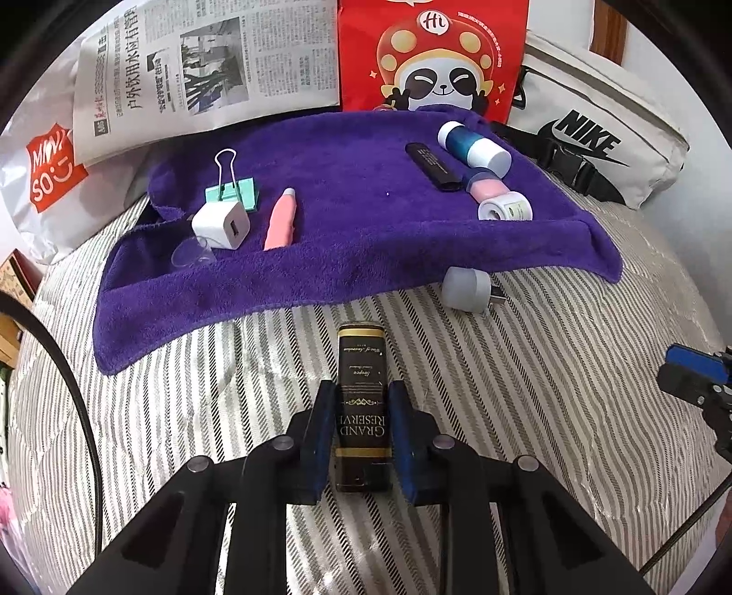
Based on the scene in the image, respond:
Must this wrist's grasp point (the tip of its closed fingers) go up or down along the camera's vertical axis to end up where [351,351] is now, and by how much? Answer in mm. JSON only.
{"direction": "up", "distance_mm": 19}

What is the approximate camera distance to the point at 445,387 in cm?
12.7

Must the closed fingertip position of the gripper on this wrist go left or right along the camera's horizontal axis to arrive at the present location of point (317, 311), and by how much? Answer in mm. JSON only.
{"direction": "left", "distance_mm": 23}

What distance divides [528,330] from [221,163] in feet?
0.981

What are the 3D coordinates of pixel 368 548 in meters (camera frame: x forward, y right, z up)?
(0.088, 0.004, -0.097)

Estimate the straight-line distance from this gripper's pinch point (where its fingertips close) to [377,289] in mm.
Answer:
56

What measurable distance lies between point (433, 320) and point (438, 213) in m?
0.090

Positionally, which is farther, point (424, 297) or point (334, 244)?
point (424, 297)

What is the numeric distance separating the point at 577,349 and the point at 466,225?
105 mm

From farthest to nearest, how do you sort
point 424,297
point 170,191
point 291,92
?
point 291,92 → point 170,191 → point 424,297

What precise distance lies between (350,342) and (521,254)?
0.398 ft

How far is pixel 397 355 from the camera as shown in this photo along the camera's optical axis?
13.7cm

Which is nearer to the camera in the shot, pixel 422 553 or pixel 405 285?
pixel 422 553

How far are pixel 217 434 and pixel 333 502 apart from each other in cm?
6.3

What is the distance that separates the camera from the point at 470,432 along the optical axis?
0.378 ft

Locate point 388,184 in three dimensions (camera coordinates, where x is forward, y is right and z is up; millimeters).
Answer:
(209, 23, 108)

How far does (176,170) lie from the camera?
7.65 inches

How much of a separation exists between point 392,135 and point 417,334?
230mm

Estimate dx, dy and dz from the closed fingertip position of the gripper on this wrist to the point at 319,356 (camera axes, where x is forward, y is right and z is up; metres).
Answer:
(0.006, -0.020, 0.016)

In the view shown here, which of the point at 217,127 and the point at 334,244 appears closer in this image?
the point at 334,244

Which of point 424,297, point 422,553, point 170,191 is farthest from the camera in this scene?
point 170,191

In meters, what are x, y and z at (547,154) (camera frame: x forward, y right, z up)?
(0.247, 0.233, 0.204)

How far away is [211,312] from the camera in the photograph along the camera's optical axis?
0.139 metres

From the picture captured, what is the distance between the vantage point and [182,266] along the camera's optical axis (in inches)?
6.46

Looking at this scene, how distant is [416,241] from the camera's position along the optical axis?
0.434ft

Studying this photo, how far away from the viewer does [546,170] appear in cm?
26.3

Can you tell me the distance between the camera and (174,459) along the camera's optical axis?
4.12 inches
